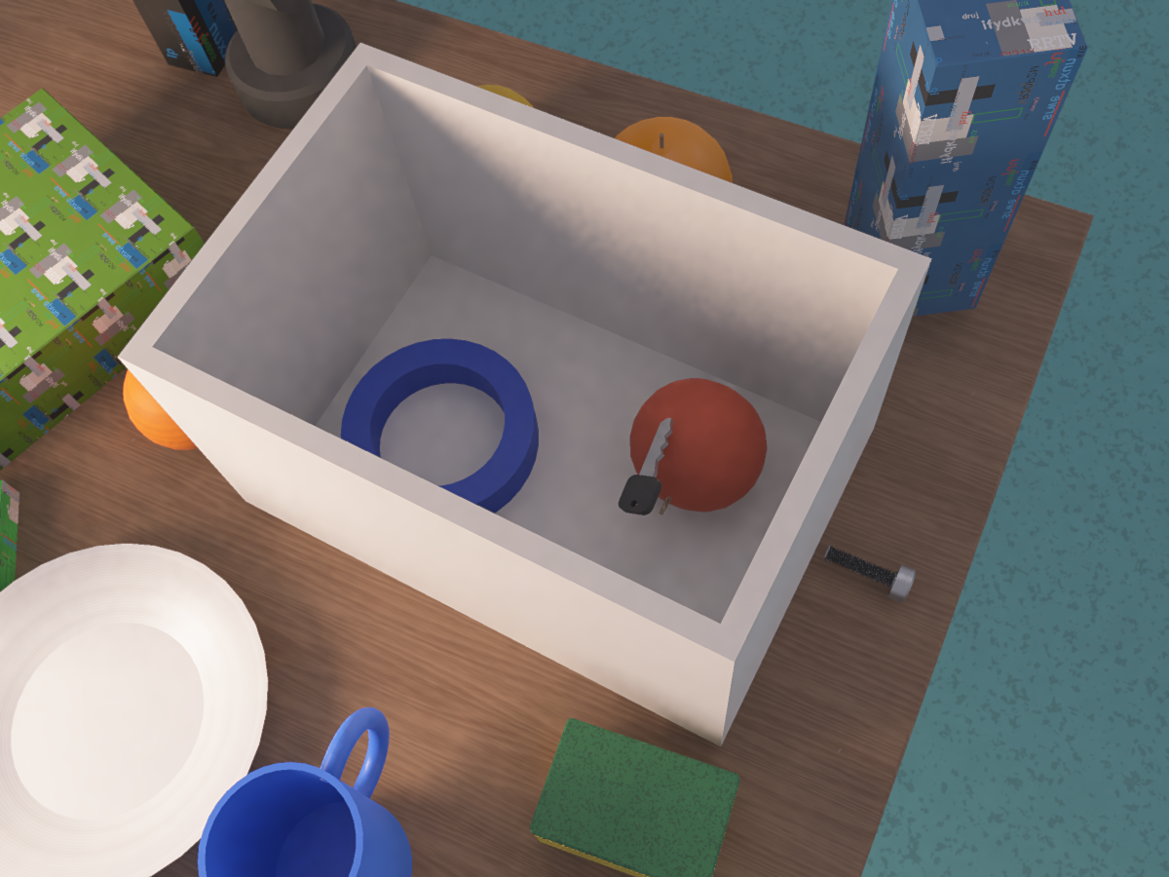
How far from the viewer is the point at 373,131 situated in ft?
2.014

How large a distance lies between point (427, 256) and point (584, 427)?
154 mm

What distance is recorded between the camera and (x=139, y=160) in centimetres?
78.8

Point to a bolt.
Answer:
(888, 578)

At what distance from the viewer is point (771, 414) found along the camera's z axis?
67.0 cm

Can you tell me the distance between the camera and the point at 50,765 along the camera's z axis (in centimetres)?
61.4

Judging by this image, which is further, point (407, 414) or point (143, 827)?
point (407, 414)

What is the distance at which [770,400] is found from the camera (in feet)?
2.211

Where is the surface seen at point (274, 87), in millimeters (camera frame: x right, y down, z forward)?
(-201, -227, 760)

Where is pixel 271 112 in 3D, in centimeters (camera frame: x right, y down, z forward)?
(-20.6, -21.4, 77.2)

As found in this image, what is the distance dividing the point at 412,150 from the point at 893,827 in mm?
1118

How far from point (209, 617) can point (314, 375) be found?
0.472 ft

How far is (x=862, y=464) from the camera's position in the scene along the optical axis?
0.656 meters

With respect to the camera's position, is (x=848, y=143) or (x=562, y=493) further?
(x=848, y=143)

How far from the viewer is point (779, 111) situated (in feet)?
6.256

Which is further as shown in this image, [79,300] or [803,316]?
[79,300]

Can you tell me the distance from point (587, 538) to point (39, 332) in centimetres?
32.9

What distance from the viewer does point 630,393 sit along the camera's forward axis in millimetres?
682
